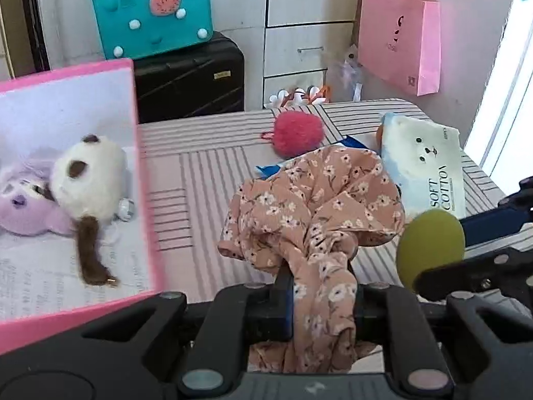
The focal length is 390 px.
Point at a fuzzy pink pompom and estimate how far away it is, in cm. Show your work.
Pixel: (298, 134)
Edge pixels: (271, 140), (321, 123)
Size in pixels = sqrt((321 - 271)**2 + (140 - 123)**2) = 53 px
Actual size ~ 6.1 cm
Distance = focal length * actual size / size in pixels = 390 * 6.1 / 53 = 44.9 cm
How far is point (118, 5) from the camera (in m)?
0.770
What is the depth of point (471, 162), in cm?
47.4
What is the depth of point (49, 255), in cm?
28.1
